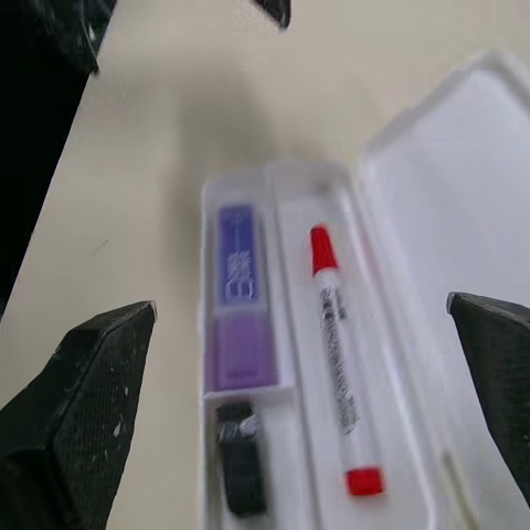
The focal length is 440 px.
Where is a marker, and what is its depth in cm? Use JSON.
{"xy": [359, 455], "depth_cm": 17.4}
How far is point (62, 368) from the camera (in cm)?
6.8
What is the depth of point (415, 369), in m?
0.192
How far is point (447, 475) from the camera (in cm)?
16.7
